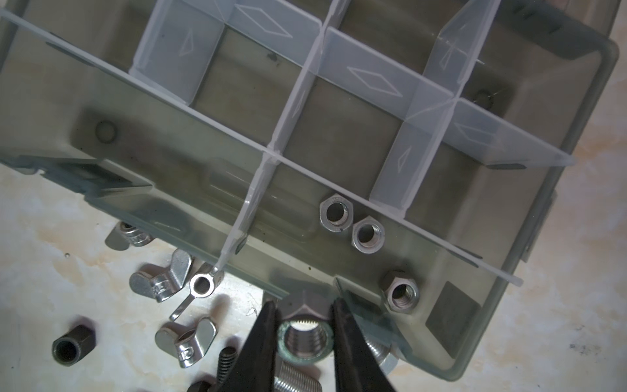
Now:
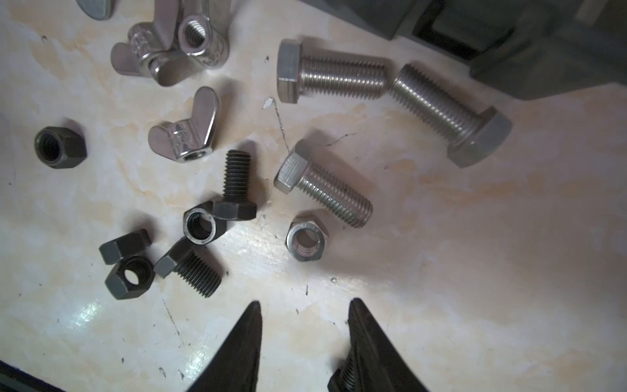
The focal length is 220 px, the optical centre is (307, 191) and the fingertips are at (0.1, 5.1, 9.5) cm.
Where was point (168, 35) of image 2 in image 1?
[180, 280]
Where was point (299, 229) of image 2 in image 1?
out of view
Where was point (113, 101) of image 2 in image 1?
[126, 304]
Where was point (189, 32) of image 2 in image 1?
[198, 286]
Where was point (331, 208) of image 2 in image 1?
out of view
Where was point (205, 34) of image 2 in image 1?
[209, 285]
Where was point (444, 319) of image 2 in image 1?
out of view
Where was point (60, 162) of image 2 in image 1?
[75, 361]
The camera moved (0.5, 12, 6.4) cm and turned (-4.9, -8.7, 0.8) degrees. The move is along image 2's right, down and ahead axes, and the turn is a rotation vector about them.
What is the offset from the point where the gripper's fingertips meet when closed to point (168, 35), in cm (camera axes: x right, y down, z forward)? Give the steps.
In image 1: (180, 280)
Lens distortion: small, but non-square pixels can throw off triangulation
Depth by eye ≈ 11.0 cm
Right of the camera ≈ -7.0 cm
Down from the camera ≈ -7.3 cm
Offset = (right, down, depth) - fingertips = (-7.0, -7.3, 11.0) - (0.1, 5.1, 9.5) = (-7.1, -12.4, 1.5) cm
Would closing now pinch that exact spot? no
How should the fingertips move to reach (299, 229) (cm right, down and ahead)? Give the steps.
In image 1: out of view, so can't triangulate
Depth by eye ≈ 11.9 cm
Right of the camera = (x - centre x) × depth / focal length = (299 - 307) × 11.9 / 220 = -0.4 cm
Down from the camera = (y - centre y) × depth / focal length = (229 - 191) × 11.9 / 220 = 2.1 cm
Offset = (right, down, depth) - fingertips = (-0.4, 2.1, 11.9) - (0.1, 5.1, 9.5) = (-0.5, -3.0, 2.4) cm
Would closing now pinch that exact spot? no
